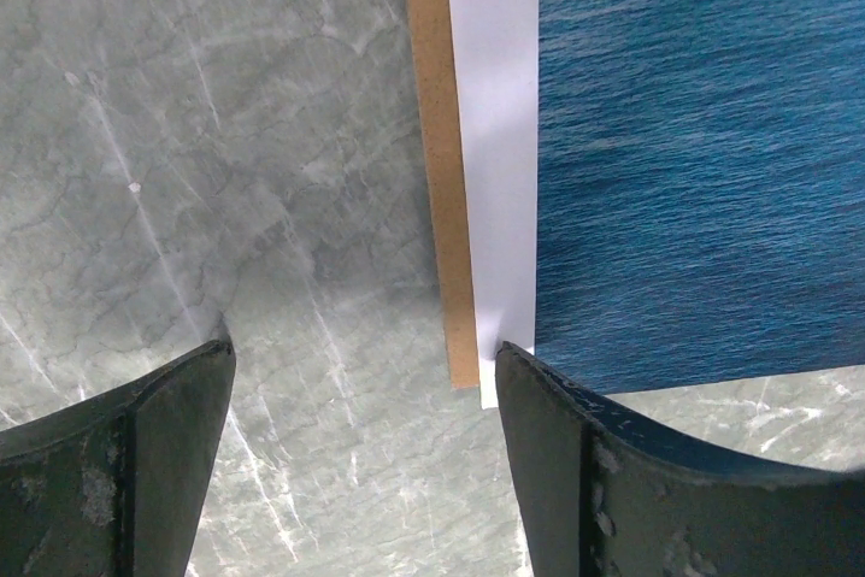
How far to the side of the end effector does the brown backing board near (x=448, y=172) lie, in centimeters?
right 2.1 centimeters
Does the white sheet near (x=494, y=23) lie left or right of the jaws?
right
If the hand keeps moving straight where it points, how far until the fingertips are level with the white sheet near (x=494, y=23), in centimeters?
2.5 centimeters
